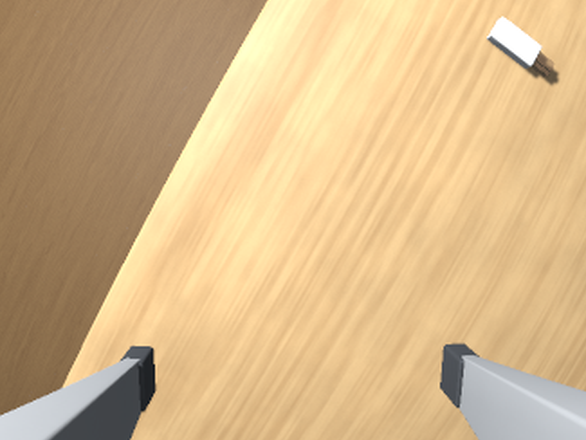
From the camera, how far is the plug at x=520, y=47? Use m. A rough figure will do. 0.35m.
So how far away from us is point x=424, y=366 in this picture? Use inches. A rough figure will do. 15in.
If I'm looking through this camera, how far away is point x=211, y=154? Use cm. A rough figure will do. 36cm.
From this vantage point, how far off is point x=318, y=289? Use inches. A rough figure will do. 15in.
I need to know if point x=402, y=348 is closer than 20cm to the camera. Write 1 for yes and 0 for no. 0
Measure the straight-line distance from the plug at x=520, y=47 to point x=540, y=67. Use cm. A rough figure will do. 2cm.
